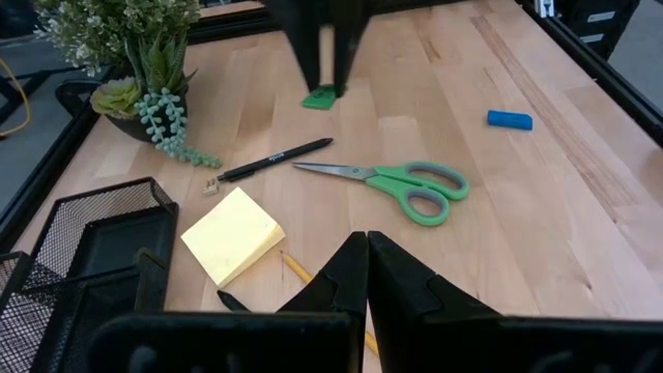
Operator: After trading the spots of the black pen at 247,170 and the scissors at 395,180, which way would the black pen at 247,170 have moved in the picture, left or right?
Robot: right
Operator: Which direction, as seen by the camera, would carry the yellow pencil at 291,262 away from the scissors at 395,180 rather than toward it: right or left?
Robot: left
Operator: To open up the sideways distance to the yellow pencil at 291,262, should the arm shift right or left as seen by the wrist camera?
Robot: right
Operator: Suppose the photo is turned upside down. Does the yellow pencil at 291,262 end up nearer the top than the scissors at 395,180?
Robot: yes
